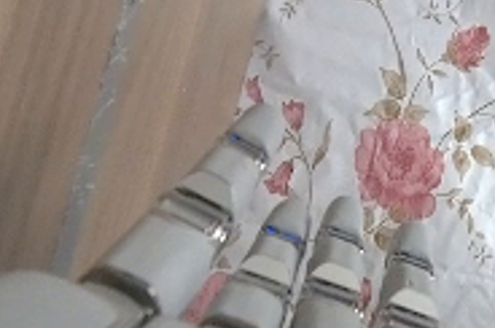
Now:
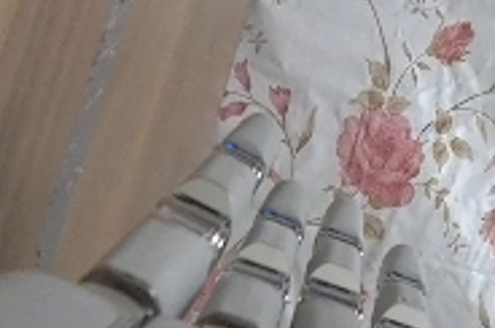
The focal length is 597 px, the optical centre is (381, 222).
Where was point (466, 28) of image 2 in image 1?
[482, 31]
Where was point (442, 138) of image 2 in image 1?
[462, 146]
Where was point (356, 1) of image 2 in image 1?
[367, 10]
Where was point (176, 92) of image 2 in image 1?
[189, 107]
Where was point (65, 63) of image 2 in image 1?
[74, 66]
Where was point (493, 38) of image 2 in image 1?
out of view
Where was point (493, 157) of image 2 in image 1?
out of view
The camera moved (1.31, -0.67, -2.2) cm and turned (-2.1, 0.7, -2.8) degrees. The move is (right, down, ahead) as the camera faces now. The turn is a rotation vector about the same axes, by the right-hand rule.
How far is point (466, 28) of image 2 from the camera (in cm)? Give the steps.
Match in image 1: (482, 31)
Lens distortion: small, but non-square pixels can throw off triangulation
Depth by eye ≈ 55.1 cm
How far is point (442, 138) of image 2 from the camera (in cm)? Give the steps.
Match in image 1: (462, 146)
Lens distortion: small, but non-square pixels can throw off triangulation
Depth by eye ≈ 54.9 cm
